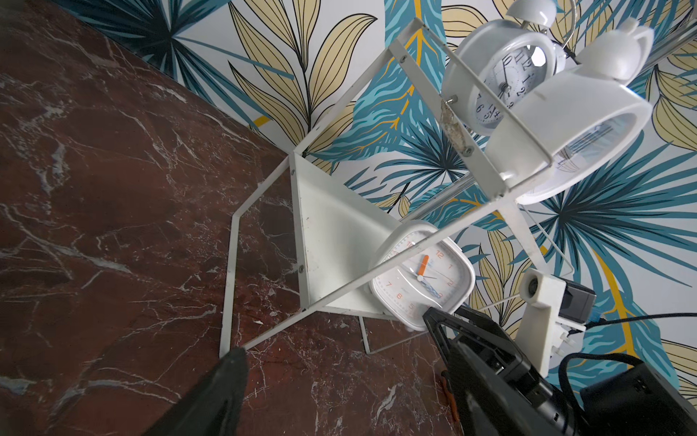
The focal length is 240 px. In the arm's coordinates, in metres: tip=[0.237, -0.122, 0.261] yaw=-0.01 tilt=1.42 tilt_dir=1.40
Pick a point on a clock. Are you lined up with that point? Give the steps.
Clock: at (432, 280)
Where the gripper would land if lowered vertically: below the picture
Error right in the picture ~ 0.136 m
Error up in the picture ~ 0.113 m
Picture right, in the arm's axes = (cos(yaw), sin(yaw)) = (cos(-0.01), sin(-0.01)) = (1.000, -0.010)
Picture up, in the arm's axes = (-sin(yaw), cos(yaw)) = (0.010, 1.000)
Move = error right * picture right + error up * picture up = 0.136 * (1.000, -0.010) + 0.113 * (0.010, 1.000) = (0.137, 0.112) m
Goal = tip + move = (0.237, -0.122) + (0.137, 0.112) = (0.374, -0.010) m
Distance to move = sqrt(0.137**2 + 0.112**2) = 0.177 m
Lined up (within 0.02 m)? 0.177 >= 0.02, so no
